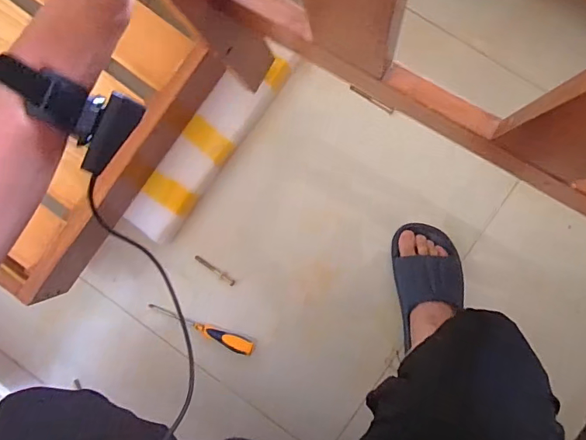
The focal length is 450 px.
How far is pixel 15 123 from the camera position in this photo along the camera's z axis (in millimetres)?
304

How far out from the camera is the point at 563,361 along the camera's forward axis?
797 millimetres

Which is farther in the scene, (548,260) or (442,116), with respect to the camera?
(548,260)

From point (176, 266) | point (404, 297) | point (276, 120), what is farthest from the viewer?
point (276, 120)

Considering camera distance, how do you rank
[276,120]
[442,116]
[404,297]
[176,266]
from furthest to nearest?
[276,120], [176,266], [404,297], [442,116]

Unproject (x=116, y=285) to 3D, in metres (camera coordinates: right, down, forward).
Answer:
(-0.355, 0.132, 0.894)

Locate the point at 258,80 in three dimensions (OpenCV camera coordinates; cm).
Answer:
(-5.7, -23.3, 74.5)

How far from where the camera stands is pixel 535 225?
0.80m

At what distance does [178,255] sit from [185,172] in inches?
7.12

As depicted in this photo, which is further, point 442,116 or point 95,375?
point 95,375

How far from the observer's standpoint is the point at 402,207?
44.88 inches

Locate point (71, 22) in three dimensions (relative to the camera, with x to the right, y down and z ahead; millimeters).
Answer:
(-154, -137, 311)

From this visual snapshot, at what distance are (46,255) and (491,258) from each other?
77.6 cm

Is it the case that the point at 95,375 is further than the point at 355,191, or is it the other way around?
the point at 355,191

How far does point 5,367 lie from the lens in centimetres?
85.9

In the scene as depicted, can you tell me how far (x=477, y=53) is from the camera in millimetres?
796

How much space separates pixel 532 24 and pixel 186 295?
78.1 centimetres

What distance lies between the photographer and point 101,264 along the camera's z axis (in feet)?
2.91

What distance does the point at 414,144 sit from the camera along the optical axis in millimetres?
1089

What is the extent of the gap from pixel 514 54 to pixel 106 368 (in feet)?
3.16

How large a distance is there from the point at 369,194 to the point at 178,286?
551 mm

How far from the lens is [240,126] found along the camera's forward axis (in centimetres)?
80.4

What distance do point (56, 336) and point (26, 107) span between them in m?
0.72
